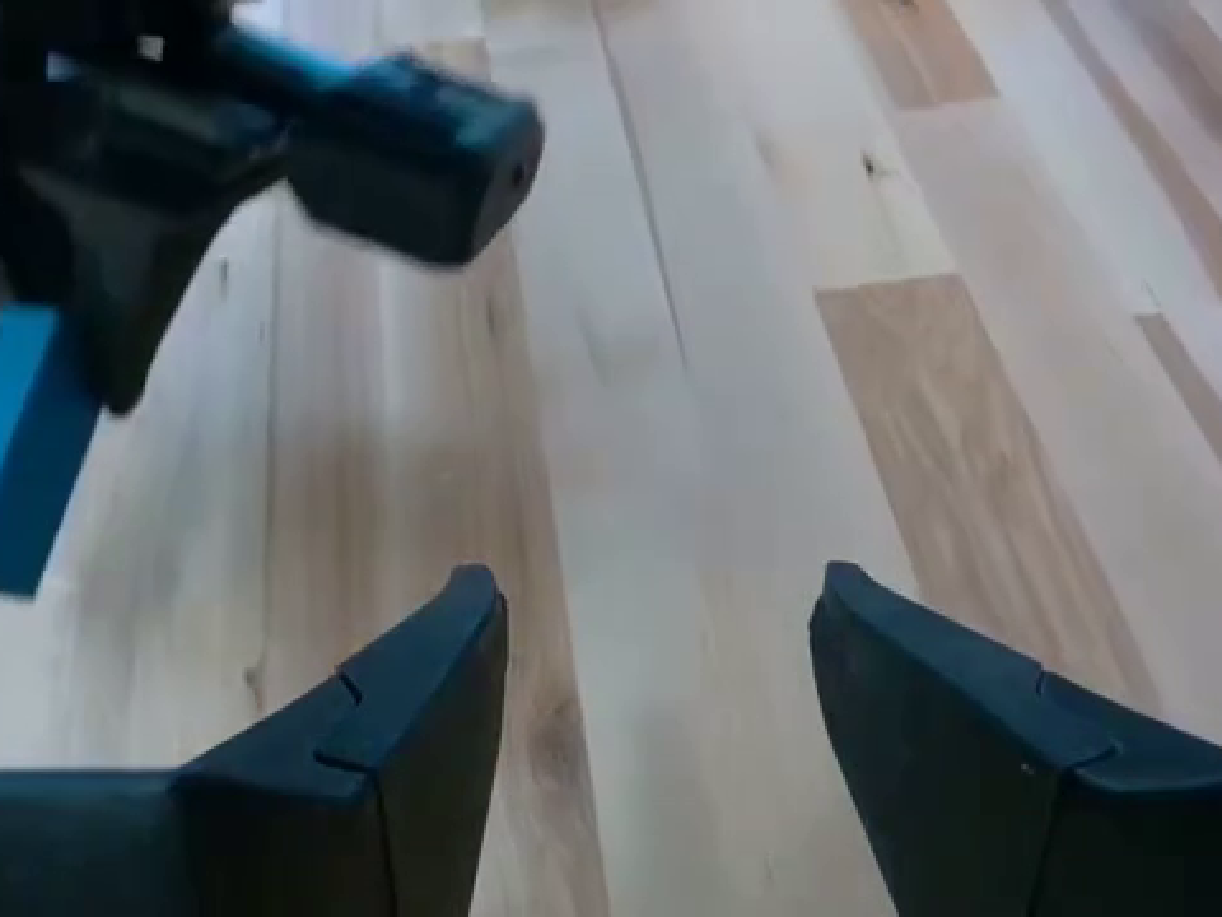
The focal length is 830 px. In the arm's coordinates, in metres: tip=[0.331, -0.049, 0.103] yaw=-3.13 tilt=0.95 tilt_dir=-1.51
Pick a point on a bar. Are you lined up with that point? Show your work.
Bar: pixel (1, 480)
Spot straight below the gripper: (653, 780)
Offset right in the image ≈ -0.132 m
Offset up in the image ≈ 0.048 m
Image right, in the arm's axes = (cos(yaw), sin(yaw)) = (cos(-3.13), sin(-3.13)) = (-1.000, -0.012)
Image up, in the arm's axes = (-sin(yaw), cos(yaw)) = (0.012, -1.000)
Move = offset right × image right + offset up × image up = -0.132 × (-1.000, -0.012) + 0.048 × (0.012, -1.000) = (0.133, -0.046) m
Target = tip + move = (0.331, -0.049) + (0.133, -0.046) = (0.464, -0.095) m
Distance to move = √(0.133² + (-0.046)²) = 0.141 m
Lined up (within 0.02 m)? 0.141 ≥ 0.02, so no
